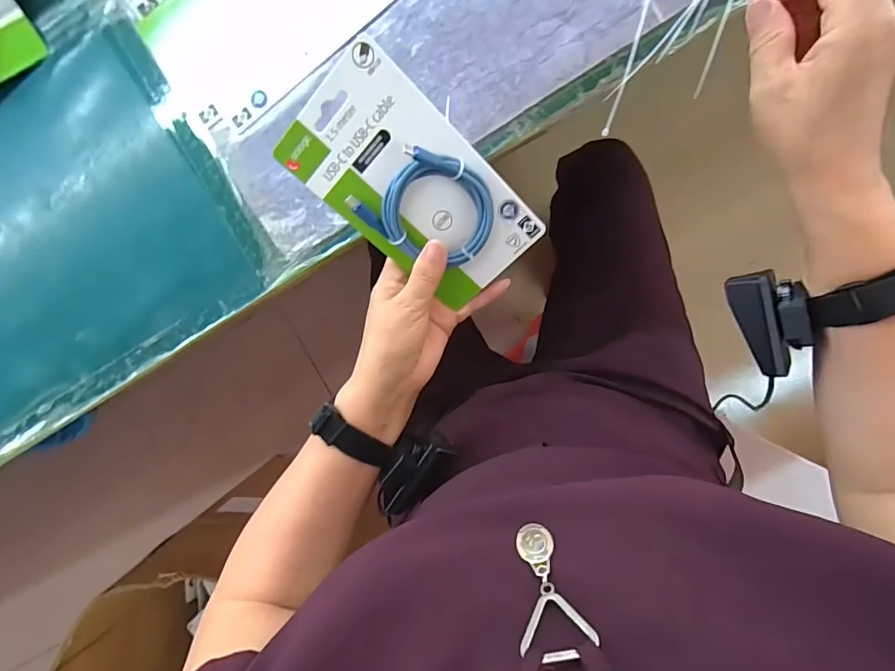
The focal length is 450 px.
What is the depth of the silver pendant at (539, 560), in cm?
20.5
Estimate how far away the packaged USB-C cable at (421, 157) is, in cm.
31.6
